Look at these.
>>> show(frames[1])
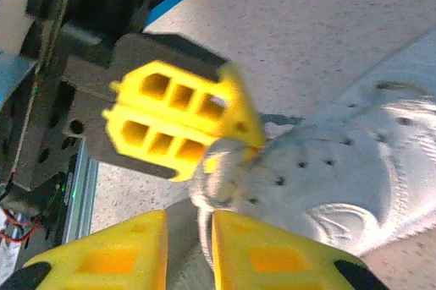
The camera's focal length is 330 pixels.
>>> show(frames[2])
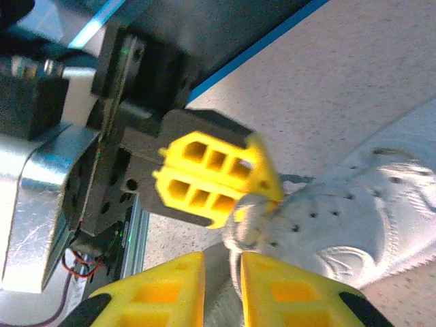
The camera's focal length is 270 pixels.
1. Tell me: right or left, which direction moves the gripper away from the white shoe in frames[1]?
Left.
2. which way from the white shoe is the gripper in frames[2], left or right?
Left.
